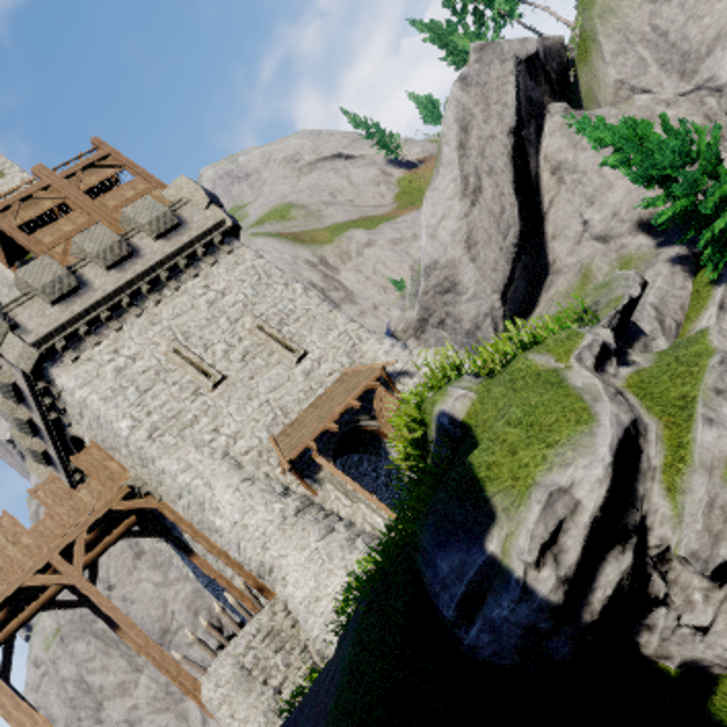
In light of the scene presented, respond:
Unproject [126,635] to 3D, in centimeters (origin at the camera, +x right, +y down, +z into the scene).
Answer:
(-886, 1017, 2329)

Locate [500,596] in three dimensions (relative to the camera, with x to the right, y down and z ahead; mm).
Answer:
(1511, 2618, 7106)

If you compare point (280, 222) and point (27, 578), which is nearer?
point (27, 578)

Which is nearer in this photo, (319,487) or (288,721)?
(288,721)

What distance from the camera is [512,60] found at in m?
35.5

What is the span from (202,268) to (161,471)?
919cm

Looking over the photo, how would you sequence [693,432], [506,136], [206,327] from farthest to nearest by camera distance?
[506,136] → [206,327] → [693,432]

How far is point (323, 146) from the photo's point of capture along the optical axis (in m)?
78.4

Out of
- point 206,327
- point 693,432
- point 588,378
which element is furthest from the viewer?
point 206,327

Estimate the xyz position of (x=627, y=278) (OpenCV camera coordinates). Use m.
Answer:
(5.17, -1.60, 13.33)

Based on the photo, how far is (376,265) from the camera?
55710 mm

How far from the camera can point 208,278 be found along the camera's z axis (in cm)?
2710

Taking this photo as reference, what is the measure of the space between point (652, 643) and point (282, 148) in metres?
81.4

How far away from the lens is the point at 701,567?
686 cm

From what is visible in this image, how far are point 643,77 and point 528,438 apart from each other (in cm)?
3309

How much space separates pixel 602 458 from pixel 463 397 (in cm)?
373

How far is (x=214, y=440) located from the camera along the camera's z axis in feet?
73.9

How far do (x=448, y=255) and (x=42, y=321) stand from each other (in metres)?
19.3

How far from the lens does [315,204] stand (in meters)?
67.9

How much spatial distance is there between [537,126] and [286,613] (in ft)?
92.2

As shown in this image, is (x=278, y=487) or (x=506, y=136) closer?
(x=278, y=487)

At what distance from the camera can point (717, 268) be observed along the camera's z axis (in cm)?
2828

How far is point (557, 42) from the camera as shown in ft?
129
